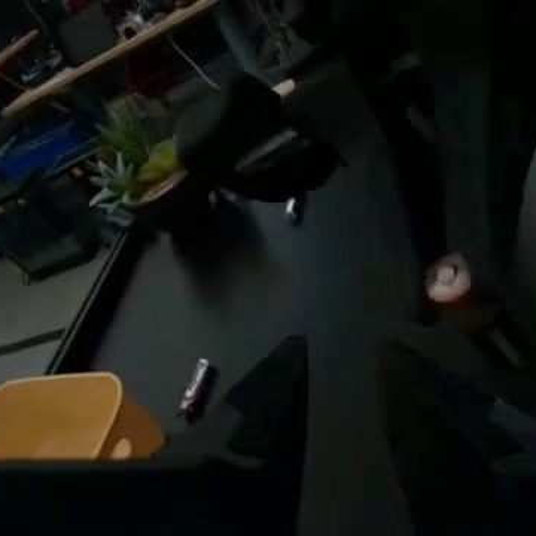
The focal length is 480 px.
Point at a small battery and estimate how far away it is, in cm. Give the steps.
Position in the image: (191, 402)
Opposite edges: (186, 419), (203, 359)
Apparent span = √((203 - 186)² + (419 - 359)²) = 62 px
Real span ≈ 4.3 cm
Depth = focal length · real span / apparent span = 480 · 4.3 / 62 = 33.3 cm
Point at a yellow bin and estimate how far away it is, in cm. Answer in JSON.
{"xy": [51, 417], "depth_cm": 36.5}
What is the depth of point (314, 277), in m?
0.363
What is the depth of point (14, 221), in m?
2.566
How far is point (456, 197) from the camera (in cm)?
12.3
